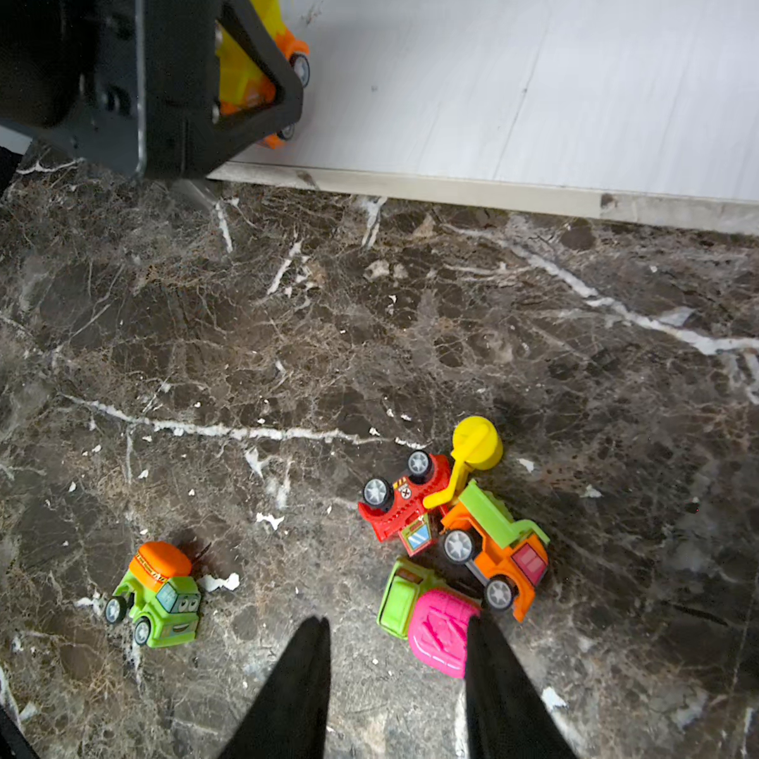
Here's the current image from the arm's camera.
1. Sighting down the gripper, is the red car at pixel 394,512 within 0.02 m of that line?
No
2. The orange tank at pixel 158,562, left of the hand or right of it?
Left
3. Along the approach direction, how far is the red car at pixel 394,512 past the fingertips? Measure in m.
0.083 m
4. Teleop check — nudging the hand 0.2 m forward, would it still be short of the orange tank at pixel 158,562?
No
